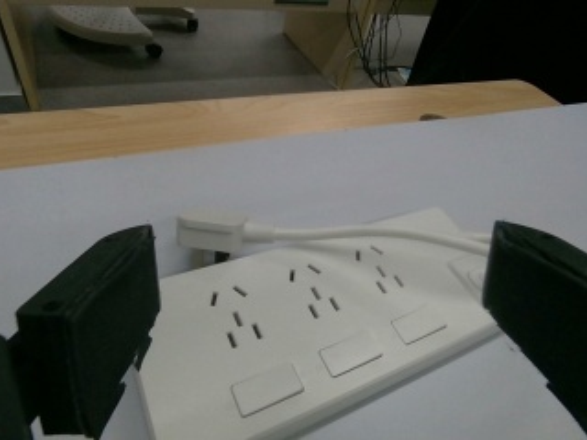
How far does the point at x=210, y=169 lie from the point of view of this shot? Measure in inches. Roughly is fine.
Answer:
12 in
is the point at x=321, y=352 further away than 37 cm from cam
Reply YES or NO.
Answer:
NO
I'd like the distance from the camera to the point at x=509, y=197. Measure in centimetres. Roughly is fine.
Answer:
35 cm
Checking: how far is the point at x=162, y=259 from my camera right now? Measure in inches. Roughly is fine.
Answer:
9 in
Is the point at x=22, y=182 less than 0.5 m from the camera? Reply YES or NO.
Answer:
YES
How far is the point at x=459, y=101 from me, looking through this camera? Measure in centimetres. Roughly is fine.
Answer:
50 cm
